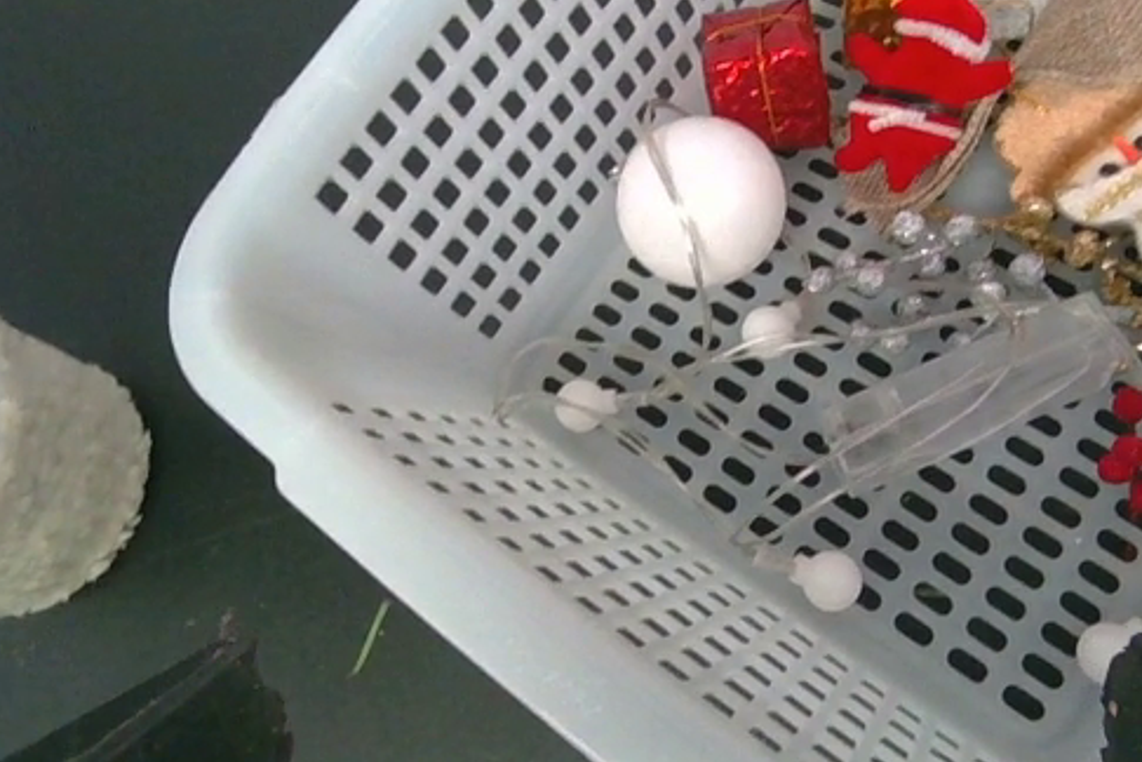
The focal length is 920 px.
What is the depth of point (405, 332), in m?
0.252
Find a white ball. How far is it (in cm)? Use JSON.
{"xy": [701, 198], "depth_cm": 24.6}
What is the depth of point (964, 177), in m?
0.277
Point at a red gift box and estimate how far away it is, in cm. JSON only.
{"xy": [764, 71], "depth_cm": 26.1}
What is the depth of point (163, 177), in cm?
36.0
